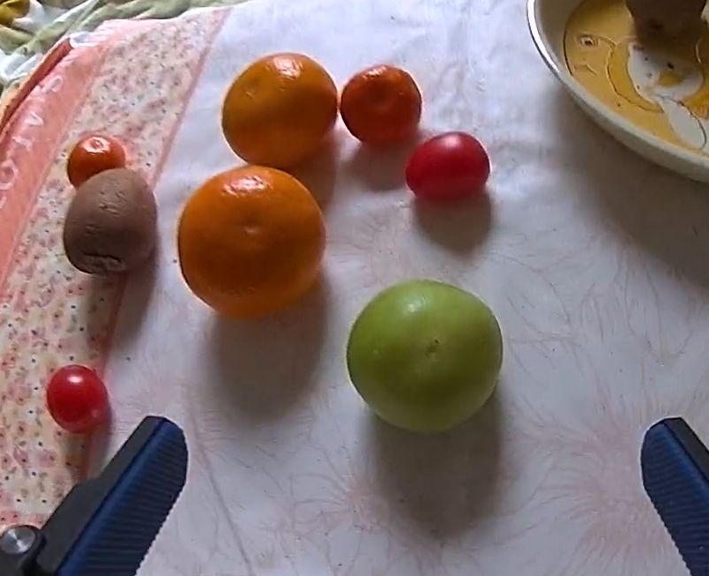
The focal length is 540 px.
the spot at 689,147 range from camera: 206 millimeters
more remote of the spot at 530,320 and the spot at 139,394: The spot at 139,394
far object the spot at 43,324 vs the spot at 298,550: The spot at 43,324
the spot at 579,359 depth from viewpoint: 189 millimeters
camera-to-spot at 77,223 distance: 236 millimeters
range the spot at 298,550 to the spot at 579,359: 128 millimeters
